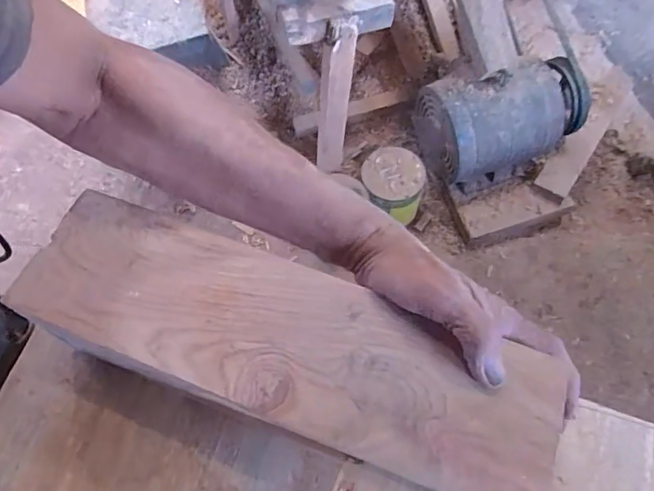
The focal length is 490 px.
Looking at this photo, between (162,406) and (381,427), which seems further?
(162,406)

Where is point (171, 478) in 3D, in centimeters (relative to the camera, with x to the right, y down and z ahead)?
(-11.8, 17.7, 37.3)

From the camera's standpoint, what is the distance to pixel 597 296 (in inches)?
49.39

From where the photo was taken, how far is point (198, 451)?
382 mm

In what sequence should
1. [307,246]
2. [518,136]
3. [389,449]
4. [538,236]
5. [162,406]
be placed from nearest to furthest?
1. [389,449]
2. [307,246]
3. [162,406]
4. [518,136]
5. [538,236]

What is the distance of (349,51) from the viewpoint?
2.966 feet

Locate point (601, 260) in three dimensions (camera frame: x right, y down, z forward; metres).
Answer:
(0.729, 0.040, 1.302)

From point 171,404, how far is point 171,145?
0.208m

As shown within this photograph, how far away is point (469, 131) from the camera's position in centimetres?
114.6

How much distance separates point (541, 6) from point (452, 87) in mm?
581

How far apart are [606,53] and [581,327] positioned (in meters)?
0.815

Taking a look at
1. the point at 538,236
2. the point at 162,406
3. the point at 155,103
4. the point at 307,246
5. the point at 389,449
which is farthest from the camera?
the point at 538,236

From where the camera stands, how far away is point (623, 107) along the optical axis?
4.463 feet

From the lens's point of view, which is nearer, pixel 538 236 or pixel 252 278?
pixel 252 278

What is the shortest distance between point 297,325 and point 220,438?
135 mm

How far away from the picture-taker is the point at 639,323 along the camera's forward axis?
122.7 centimetres

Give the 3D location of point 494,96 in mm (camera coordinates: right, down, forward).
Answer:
(385, -342, 1125)

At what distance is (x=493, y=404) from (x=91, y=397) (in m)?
0.312

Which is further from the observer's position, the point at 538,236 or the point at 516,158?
the point at 538,236

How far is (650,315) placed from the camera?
1234 millimetres

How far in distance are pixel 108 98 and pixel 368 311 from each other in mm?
220

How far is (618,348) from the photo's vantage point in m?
1.189

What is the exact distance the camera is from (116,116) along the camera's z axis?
32.8 centimetres
